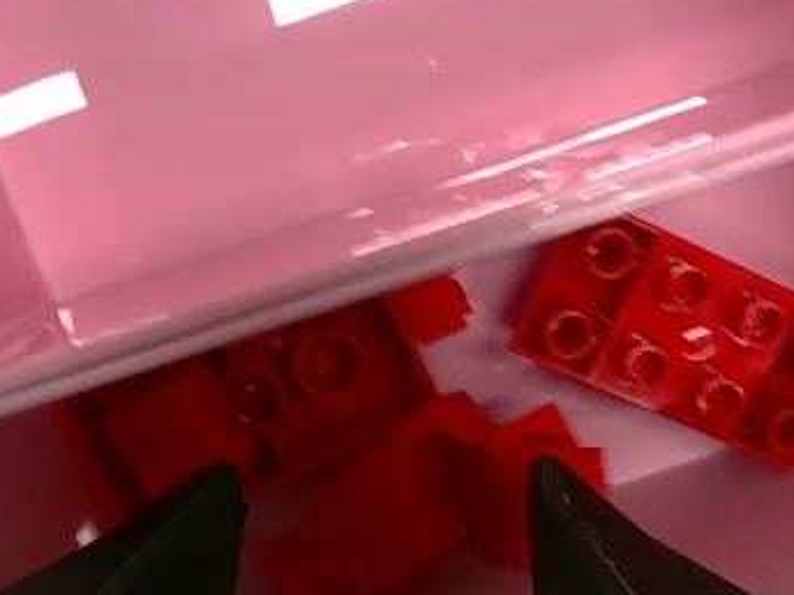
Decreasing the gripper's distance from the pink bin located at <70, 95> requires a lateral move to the left.
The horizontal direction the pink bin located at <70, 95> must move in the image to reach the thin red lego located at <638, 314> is right.
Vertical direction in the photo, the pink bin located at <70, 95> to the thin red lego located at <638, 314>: down.
